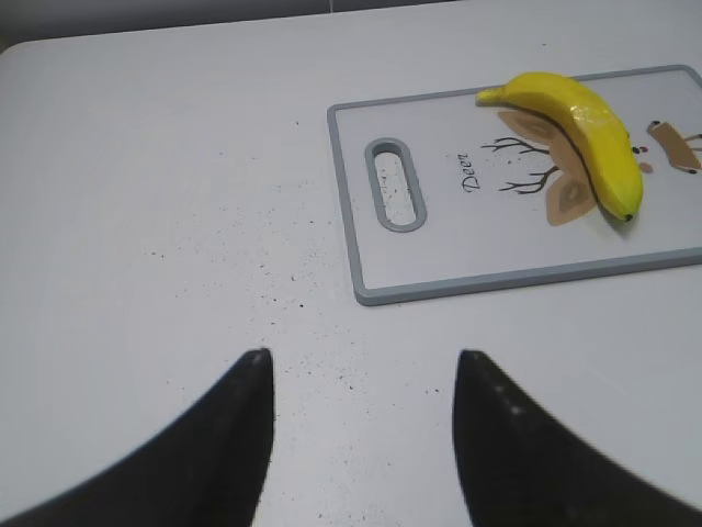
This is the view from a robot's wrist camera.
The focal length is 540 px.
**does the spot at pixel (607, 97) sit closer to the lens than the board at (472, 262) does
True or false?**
False.

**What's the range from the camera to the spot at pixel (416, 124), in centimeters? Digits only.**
50

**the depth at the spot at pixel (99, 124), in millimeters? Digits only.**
529

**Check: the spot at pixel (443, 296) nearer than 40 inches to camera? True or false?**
True.

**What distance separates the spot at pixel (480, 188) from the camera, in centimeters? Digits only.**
45

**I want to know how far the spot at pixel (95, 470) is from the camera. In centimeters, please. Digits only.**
33

